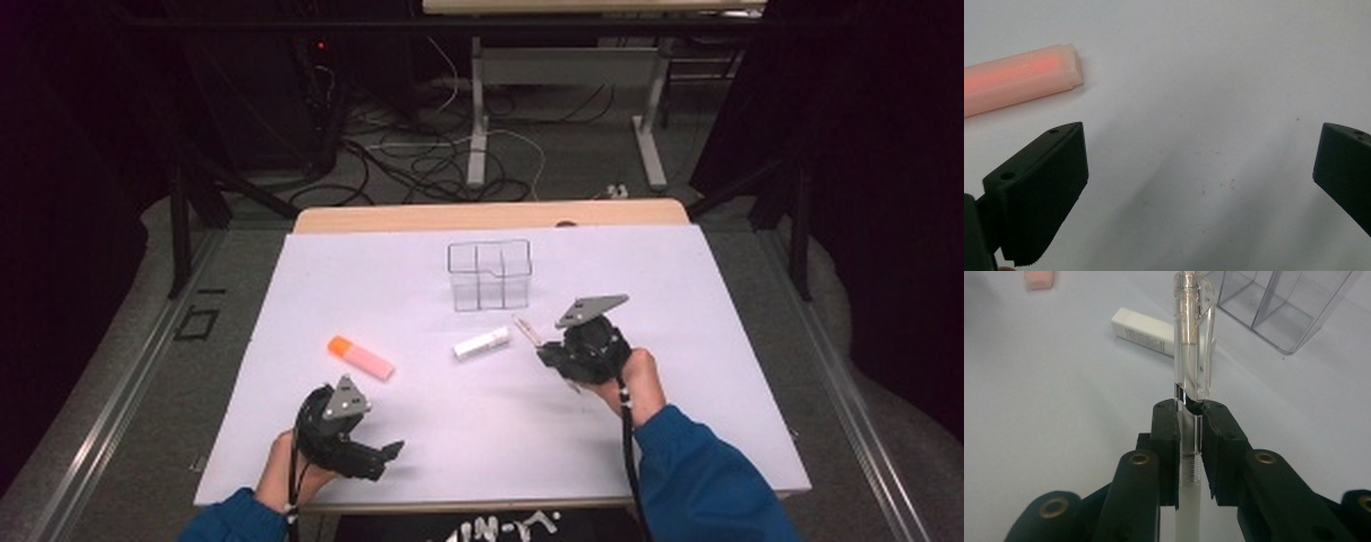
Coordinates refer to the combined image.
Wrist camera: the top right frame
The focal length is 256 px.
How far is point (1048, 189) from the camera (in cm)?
7.1
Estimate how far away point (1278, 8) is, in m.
0.167
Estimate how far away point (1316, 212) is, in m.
0.117
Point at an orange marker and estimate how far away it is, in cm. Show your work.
Location: (1004, 80)
Edges: (998, 59), (1010, 106)
Apparent span = sqrt((1010 - 998)^2 + (106 - 59)^2) = 49 px
Actual span: about 2.6 cm
Distance = focal length * actual span / apparent span = 256 * 2.6 / 49 = 13.6 cm
